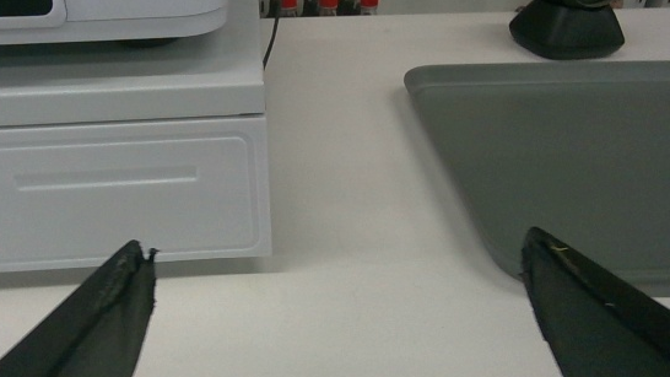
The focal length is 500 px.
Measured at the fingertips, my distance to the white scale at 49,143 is 6 in.
